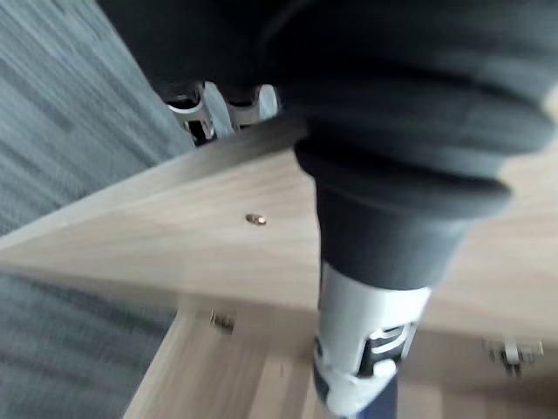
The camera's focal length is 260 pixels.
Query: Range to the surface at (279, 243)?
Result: 13.4 cm
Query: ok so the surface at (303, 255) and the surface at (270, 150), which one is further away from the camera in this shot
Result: The surface at (303, 255)
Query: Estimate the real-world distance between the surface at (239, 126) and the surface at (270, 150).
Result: 7.0 cm
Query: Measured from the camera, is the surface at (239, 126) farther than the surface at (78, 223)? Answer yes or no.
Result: Yes
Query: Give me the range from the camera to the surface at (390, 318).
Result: 7.5 cm
